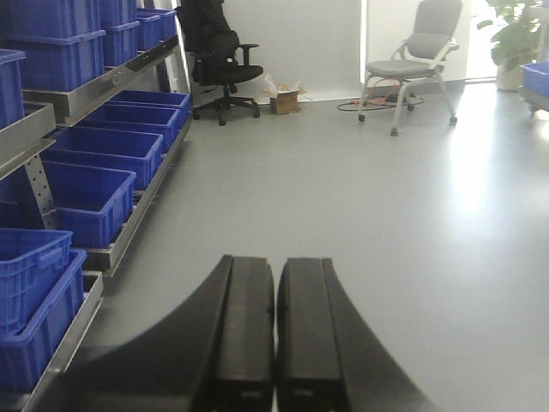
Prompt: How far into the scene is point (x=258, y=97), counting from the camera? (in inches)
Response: 159.6 in

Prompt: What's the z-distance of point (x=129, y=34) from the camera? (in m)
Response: 1.847 m

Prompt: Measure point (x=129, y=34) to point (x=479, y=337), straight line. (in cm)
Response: 174.9 cm

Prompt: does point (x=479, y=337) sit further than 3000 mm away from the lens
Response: no

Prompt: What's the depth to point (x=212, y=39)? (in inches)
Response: 140.2 in

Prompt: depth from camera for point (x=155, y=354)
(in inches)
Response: 2.9 in

